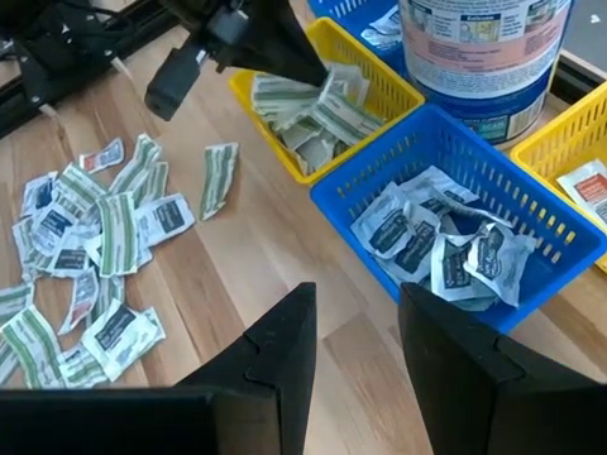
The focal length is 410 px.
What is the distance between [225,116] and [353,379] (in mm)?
298

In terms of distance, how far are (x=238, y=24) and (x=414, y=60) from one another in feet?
0.40

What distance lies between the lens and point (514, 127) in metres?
0.29

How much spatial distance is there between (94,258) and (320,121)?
24.4 centimetres

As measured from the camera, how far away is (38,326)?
377 millimetres

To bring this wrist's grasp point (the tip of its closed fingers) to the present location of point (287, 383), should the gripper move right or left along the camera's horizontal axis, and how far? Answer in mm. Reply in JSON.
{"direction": "left", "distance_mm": 19}

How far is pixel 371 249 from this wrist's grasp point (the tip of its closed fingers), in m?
0.19

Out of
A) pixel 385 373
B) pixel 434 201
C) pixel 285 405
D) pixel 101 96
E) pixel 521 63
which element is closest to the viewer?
pixel 285 405

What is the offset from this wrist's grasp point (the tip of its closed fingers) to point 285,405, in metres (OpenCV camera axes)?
(-0.019, 0.009, -0.045)

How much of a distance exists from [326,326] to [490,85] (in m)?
0.20

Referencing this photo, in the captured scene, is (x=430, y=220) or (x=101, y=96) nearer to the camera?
(x=430, y=220)

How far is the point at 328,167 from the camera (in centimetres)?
29.4

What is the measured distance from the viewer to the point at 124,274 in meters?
0.38

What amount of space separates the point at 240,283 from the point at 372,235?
4.58 inches

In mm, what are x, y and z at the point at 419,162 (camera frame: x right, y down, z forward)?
(93, -52, 321)

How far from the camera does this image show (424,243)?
10.77 inches

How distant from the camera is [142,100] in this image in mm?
496

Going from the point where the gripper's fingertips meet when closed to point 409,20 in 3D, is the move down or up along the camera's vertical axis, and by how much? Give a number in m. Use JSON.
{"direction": "up", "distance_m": 0.149}

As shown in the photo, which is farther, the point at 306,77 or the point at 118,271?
the point at 118,271

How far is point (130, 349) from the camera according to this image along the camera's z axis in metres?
0.34

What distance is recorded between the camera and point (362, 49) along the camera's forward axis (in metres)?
0.34

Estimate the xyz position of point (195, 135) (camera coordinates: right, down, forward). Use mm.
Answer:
(-114, -97, 439)

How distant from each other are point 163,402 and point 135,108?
20.42 inches

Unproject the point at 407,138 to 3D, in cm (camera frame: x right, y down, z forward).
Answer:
(7.8, -6.7, 30.1)

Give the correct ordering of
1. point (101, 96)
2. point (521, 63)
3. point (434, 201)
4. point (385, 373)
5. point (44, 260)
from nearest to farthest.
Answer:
point (521, 63) → point (385, 373) → point (434, 201) → point (44, 260) → point (101, 96)

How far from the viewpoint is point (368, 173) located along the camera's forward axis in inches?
12.02

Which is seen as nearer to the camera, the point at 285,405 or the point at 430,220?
the point at 285,405
